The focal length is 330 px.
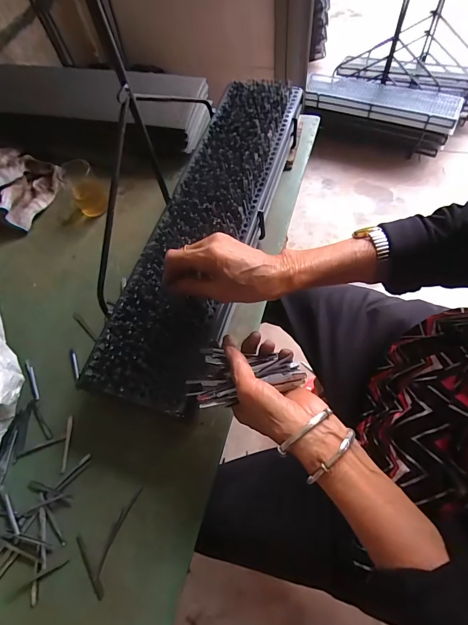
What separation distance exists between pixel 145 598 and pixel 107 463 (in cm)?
14.5

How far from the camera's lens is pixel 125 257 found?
1.847ft

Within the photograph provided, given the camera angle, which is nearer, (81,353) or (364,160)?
(81,353)

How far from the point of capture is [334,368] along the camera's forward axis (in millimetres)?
542

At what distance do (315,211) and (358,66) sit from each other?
692 millimetres

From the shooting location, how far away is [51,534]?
0.382 metres

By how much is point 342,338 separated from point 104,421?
1.222 feet

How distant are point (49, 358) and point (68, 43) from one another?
1.181m

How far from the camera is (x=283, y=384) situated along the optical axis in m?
0.329

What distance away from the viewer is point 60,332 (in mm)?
507

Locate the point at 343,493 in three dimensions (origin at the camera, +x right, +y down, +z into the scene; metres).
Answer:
(0.086, 0.143, 0.260)

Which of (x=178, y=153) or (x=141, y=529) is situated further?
(x=178, y=153)

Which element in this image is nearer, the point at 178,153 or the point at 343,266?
the point at 343,266

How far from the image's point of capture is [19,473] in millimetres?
417

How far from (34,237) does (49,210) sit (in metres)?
0.060

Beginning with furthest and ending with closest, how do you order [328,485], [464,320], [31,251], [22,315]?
1. [31,251]
2. [22,315]
3. [464,320]
4. [328,485]

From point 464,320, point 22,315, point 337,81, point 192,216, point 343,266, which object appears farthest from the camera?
point 337,81

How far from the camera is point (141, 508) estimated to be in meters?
0.388

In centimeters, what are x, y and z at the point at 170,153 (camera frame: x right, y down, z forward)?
(-12.3, -30.8, 63.9)

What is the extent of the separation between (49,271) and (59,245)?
5.9 centimetres

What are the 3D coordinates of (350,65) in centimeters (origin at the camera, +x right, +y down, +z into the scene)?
(50.4, -107.0, 142.9)

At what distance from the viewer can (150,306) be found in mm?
412

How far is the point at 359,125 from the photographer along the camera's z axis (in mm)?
1347
